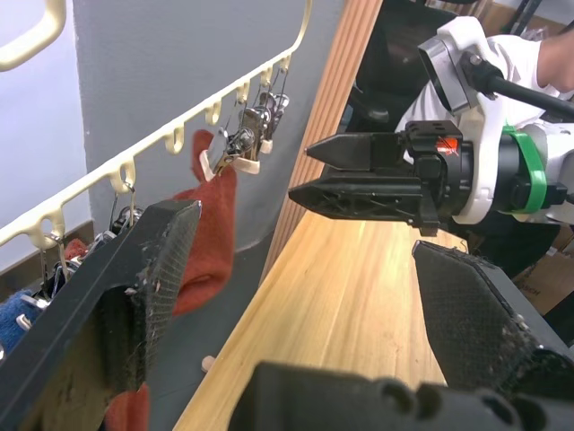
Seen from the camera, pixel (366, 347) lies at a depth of 13.7 inches.
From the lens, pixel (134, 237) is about 2.8 inches away.
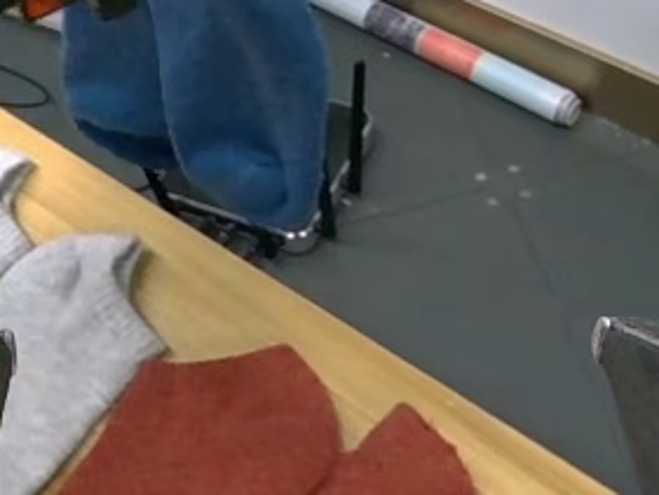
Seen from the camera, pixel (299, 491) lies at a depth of 13.6 inches.
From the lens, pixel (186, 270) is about 16.4 inches away.
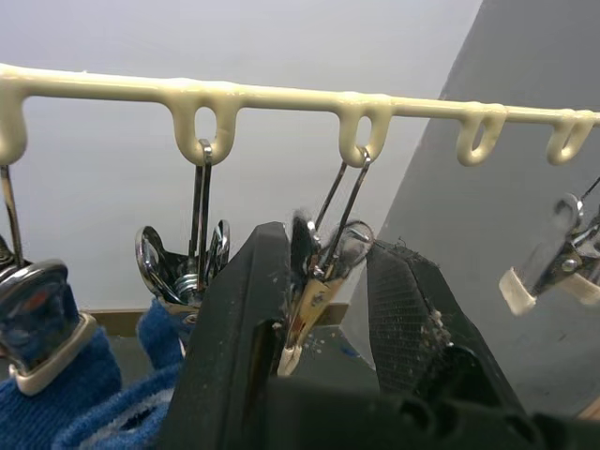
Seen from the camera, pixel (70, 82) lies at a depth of 3.5 inches.
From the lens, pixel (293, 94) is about 4.4 inches away.
